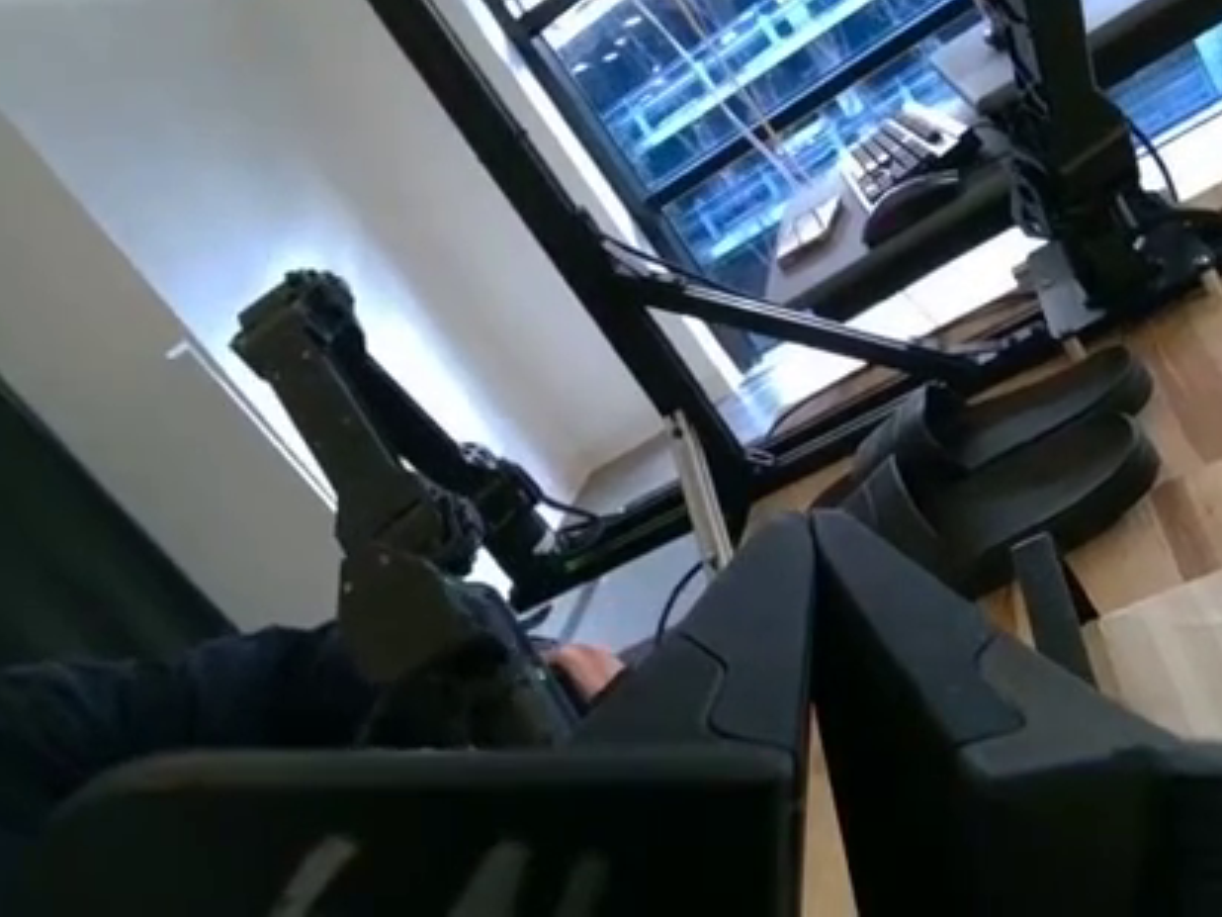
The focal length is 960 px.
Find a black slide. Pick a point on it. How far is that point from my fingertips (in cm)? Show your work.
Where the fingertips would meet: pixel (816, 547), depth ≈ 10.9 cm
Black slide: pixel (947, 437), depth ≈ 67.8 cm
Forward = object depth - fingertip depth = 67.8 - 10.9 = 56.9 cm
Right of the fingertips ≈ 14.8 cm
Down from the fingertips ≈ 1.9 cm
Total distance = √(forward² + right² + down²) = √(56.9² + 14.8² + 1.9²) = 58.8 cm
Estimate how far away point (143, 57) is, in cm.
291.9
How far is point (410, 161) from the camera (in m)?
3.35
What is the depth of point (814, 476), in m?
0.84
